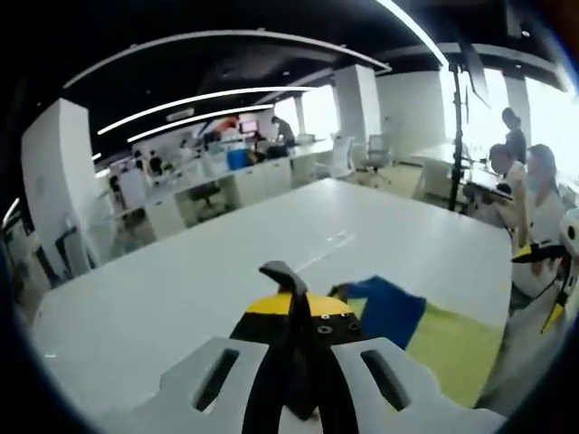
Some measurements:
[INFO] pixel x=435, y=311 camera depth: 30 cm
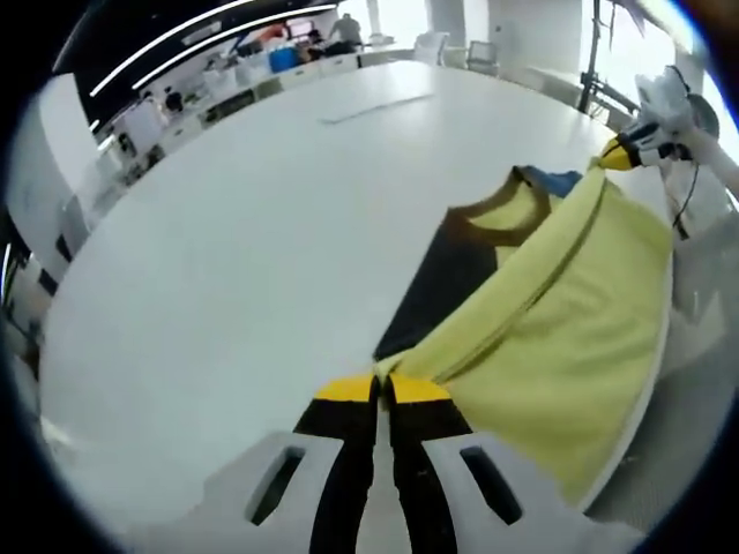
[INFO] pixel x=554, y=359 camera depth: 12 cm
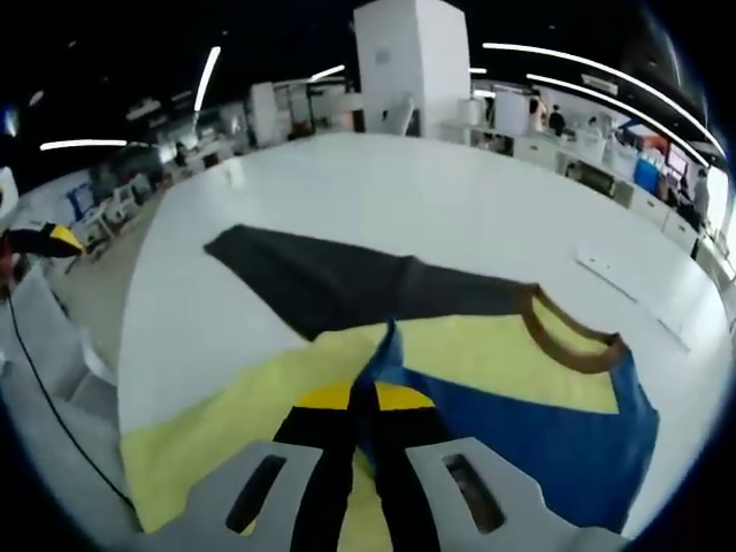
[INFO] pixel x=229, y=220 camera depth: 44 cm
